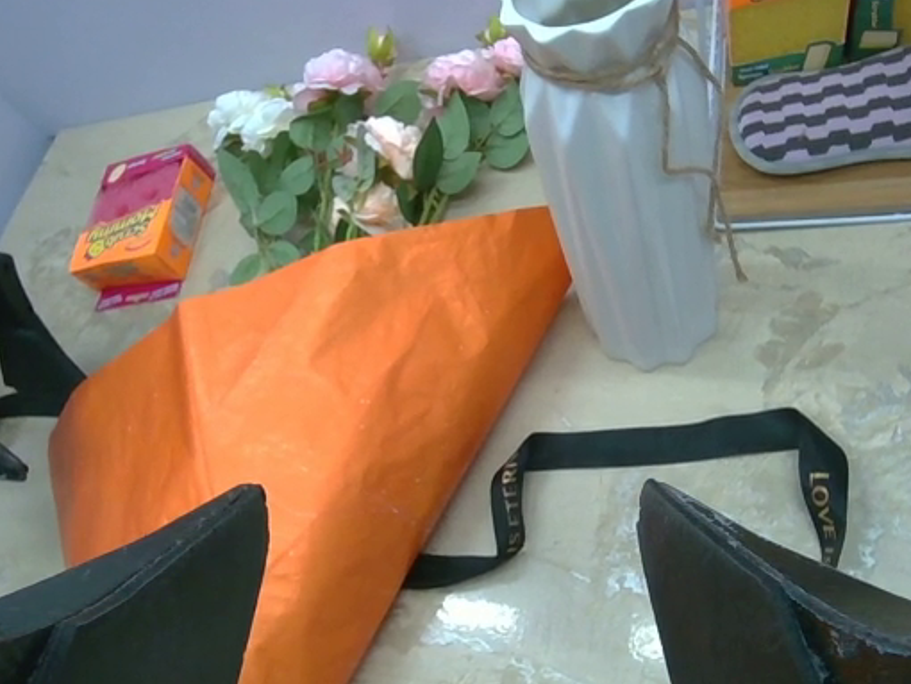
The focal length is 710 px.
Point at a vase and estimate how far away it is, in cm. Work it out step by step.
Pixel: (631, 218)
Edges: (541, 181), (715, 140)
Apparent size = sqrt((715 - 541)^2 + (181 - 140)^2) = 179 px
Physical size ≈ 7.8 cm
Depth = focal length * physical size / apparent size = 710 * 7.8 / 179 = 30.9 cm
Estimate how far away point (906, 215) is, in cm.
42.7
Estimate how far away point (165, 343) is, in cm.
42.2
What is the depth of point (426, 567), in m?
0.434
